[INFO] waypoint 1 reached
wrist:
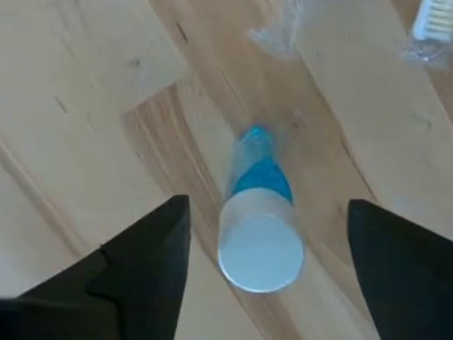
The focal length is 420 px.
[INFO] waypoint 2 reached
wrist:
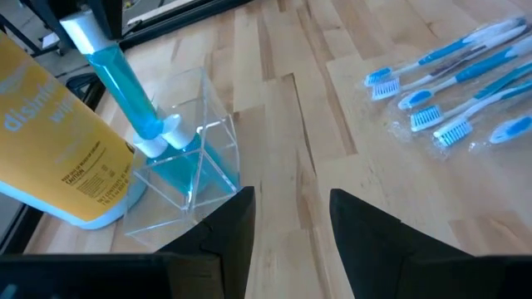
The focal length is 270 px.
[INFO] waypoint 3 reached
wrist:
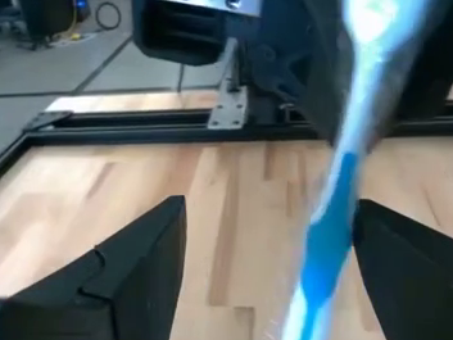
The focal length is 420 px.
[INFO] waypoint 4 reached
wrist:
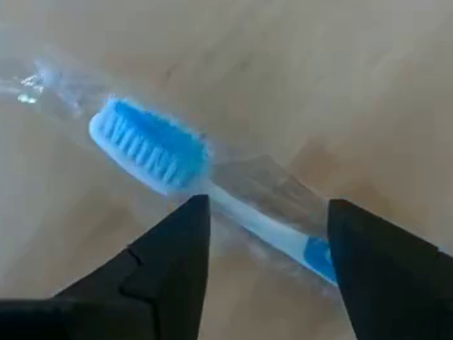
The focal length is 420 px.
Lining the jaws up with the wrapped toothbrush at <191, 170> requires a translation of 0.8 in left and 0.4 in up.
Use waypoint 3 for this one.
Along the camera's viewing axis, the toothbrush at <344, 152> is 3.7 in out.
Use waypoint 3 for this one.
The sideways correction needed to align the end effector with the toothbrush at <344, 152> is 0.6 in right.
